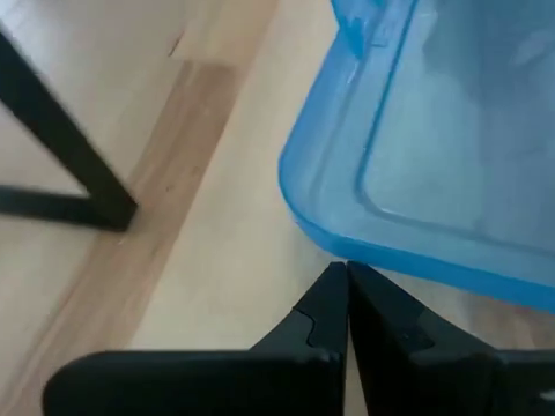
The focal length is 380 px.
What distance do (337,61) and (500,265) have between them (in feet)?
0.329

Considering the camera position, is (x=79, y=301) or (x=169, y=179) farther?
(x=169, y=179)

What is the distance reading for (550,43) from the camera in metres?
0.154

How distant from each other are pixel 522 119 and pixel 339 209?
8.2 cm

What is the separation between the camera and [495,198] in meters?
0.120

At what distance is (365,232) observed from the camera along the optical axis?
0.118 metres

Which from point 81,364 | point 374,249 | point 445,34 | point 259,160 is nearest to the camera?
point 81,364

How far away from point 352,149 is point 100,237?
0.092 m

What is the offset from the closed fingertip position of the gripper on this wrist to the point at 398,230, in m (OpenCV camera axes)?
(0.018, -0.013, 0.008)

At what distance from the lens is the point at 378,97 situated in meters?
0.145

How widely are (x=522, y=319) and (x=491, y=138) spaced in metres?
0.067

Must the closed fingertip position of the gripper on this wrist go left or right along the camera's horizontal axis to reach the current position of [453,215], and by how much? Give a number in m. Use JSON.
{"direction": "right", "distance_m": 0.038}

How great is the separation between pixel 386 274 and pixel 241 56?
0.118 m

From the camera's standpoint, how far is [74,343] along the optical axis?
11.6 centimetres

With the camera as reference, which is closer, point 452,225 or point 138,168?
point 452,225

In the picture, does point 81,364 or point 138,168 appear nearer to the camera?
point 81,364

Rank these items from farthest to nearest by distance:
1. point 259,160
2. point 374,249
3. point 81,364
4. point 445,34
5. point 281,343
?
point 445,34 → point 259,160 → point 374,249 → point 281,343 → point 81,364

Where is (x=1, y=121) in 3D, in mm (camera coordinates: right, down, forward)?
(-113, -36, 165)

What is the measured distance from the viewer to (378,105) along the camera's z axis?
0.144 meters

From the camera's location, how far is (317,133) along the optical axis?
0.455ft

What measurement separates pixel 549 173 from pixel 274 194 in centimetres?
9.7

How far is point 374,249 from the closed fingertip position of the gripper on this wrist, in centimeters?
1.3

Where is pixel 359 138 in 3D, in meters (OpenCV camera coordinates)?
(0.030, -0.026, 0.136)

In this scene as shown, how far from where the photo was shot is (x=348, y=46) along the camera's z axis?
157 millimetres

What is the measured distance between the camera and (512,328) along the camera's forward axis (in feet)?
0.327

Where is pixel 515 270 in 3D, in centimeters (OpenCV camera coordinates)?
(7.1, 1.9, 10.5)

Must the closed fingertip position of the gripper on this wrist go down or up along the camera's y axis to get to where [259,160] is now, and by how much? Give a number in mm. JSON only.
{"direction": "up", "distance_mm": 38}
